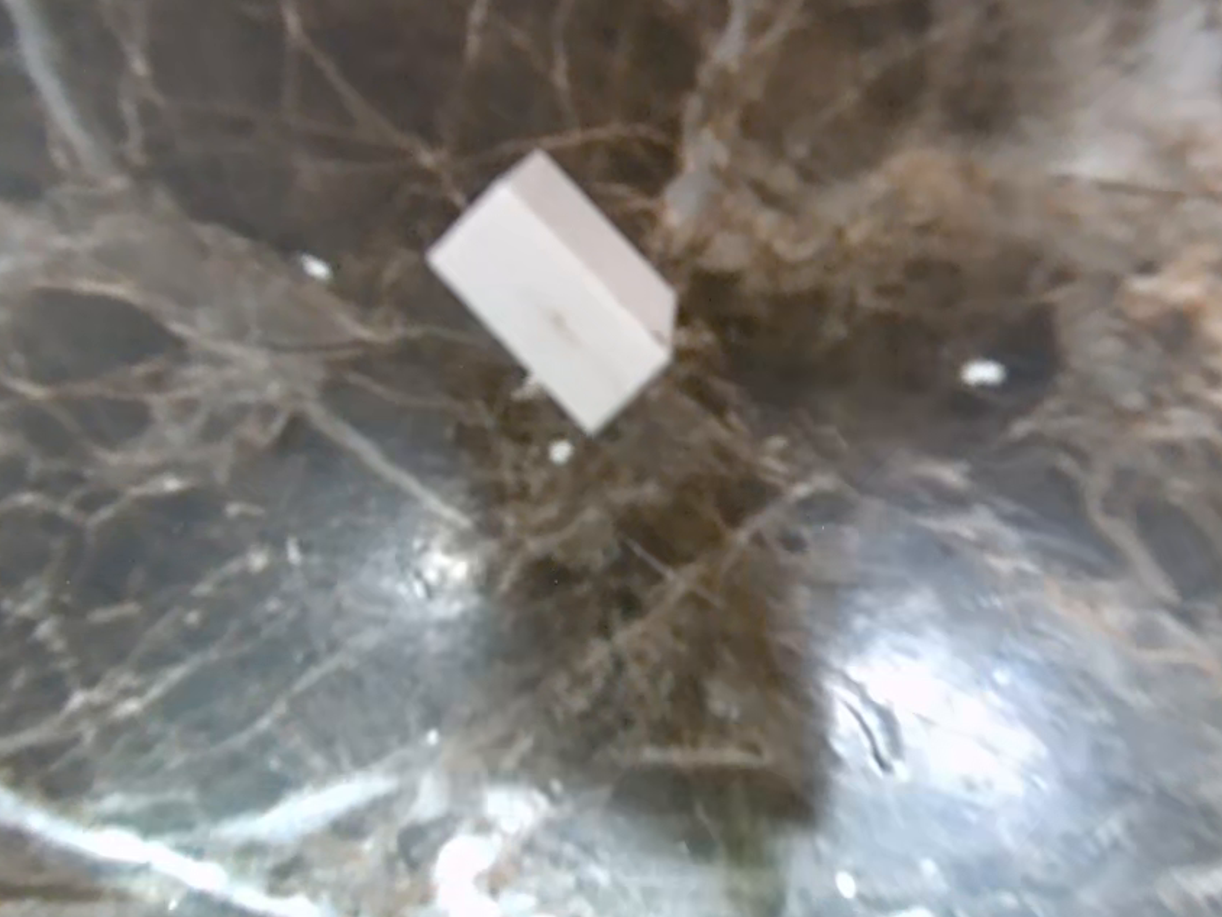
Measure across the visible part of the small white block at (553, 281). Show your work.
Physical size ≈ 1.6 cm
Edges: (475, 198), (649, 384)
Size in pixels = sqrt((649 - 475)^2 + (384 - 198)^2) = 255 px
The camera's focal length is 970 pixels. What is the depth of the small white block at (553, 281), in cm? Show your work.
Distance from the camera = focal length * physical size / size in pixels = 970 * 1.6 / 255 = 6.1 cm
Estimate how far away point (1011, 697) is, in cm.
10.1
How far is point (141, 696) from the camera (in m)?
0.097
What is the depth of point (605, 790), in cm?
10.3
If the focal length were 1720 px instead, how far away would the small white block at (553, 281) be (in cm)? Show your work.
Distance from the camera = focal length * physical size / size in pixels = 1720 * 1.6 / 255 = 10.8 cm
